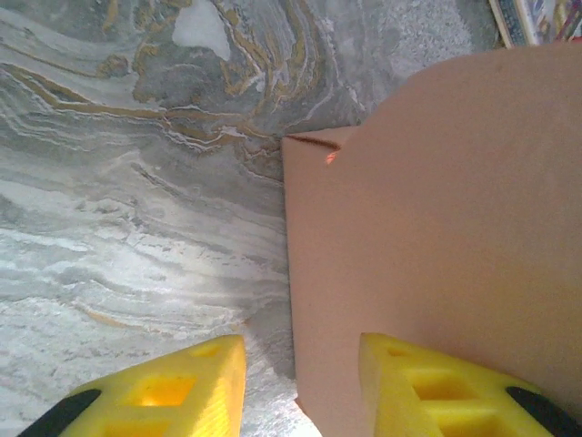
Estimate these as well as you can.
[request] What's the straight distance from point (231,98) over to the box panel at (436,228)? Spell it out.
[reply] ninety-seven millimetres
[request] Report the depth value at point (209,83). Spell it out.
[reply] one hundred thirty-two millimetres
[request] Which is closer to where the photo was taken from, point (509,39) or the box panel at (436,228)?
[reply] the box panel at (436,228)
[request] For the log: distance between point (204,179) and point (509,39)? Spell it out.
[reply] two hundred fifteen millimetres
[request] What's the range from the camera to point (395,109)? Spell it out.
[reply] eighty-two millimetres
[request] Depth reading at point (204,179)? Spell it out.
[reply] one hundred forty-two millimetres
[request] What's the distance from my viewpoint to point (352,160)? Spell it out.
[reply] one hundred millimetres
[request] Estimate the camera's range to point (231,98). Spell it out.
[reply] one hundred thirty-nine millimetres
